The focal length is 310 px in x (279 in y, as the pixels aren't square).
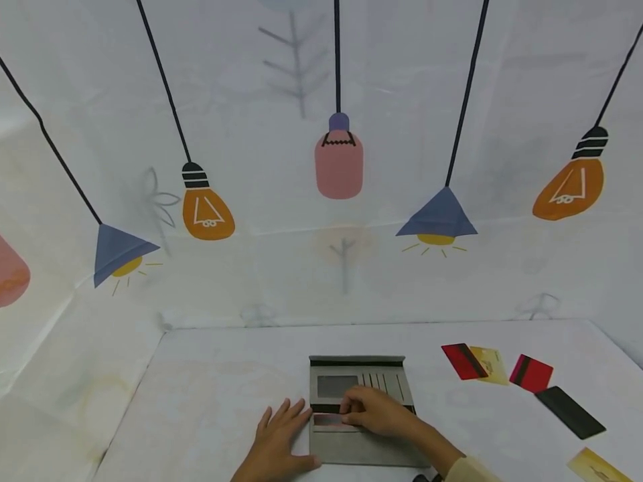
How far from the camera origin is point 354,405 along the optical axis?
56.6 centimetres

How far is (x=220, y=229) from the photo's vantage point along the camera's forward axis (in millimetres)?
569

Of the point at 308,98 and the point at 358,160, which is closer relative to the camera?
the point at 308,98

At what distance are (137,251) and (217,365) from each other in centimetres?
33.1

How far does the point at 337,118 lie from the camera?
463 mm

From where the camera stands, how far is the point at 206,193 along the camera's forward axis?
52.3cm

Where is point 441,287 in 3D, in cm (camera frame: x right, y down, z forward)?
(25.0, 10.9, 68.2)

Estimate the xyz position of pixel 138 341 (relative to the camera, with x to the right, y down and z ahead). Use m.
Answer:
(-0.407, 0.251, 0.641)

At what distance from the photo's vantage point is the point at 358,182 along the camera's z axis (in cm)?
52.4

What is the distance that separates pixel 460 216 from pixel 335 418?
459 millimetres

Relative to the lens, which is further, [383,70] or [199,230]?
[199,230]

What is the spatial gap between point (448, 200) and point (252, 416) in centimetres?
56.2

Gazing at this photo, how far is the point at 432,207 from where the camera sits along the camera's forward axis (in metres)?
0.56

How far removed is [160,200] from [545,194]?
66.8cm

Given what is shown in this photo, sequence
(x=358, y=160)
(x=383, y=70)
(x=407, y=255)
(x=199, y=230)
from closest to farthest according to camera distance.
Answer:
(x=383, y=70) → (x=358, y=160) → (x=199, y=230) → (x=407, y=255)

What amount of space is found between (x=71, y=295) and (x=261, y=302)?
36.7 centimetres

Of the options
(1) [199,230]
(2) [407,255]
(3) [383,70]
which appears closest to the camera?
(3) [383,70]

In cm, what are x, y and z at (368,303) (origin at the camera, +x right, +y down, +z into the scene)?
(10.4, 15.6, 70.5)

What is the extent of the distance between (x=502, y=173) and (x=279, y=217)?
37.2 cm

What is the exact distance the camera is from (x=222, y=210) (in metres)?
0.54

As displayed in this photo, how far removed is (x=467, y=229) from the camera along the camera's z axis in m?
0.59

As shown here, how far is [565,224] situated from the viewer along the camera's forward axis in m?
0.60

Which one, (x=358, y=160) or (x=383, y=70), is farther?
(x=358, y=160)
